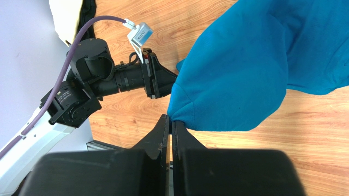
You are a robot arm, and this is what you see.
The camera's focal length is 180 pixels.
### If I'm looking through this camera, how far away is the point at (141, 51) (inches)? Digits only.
13.5

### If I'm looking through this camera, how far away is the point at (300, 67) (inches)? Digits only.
11.0

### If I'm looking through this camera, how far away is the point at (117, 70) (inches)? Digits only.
14.2

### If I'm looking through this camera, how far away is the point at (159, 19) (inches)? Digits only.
18.3

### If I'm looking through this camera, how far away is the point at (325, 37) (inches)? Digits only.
10.1

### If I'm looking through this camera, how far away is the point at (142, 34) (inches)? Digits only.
13.1

